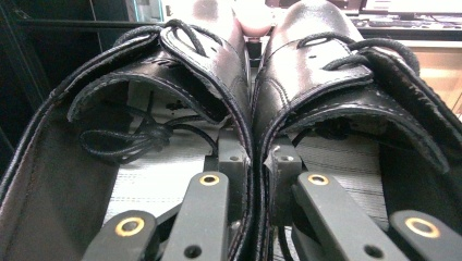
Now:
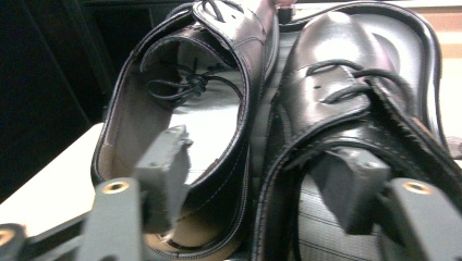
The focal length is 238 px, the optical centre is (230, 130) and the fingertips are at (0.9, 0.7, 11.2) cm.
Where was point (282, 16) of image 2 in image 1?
[252, 50]
